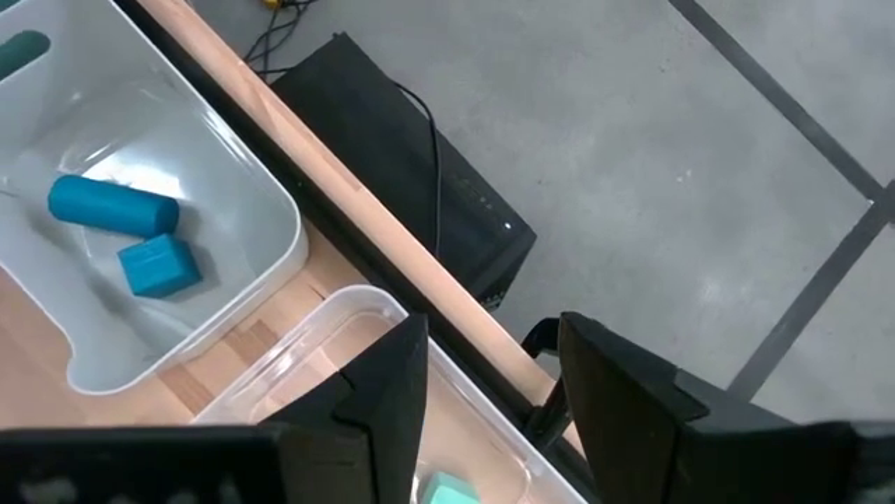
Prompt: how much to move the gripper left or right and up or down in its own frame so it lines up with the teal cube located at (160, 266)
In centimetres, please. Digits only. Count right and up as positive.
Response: (-19.4, -4.9)

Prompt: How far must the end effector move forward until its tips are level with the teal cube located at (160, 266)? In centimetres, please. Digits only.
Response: 16.0

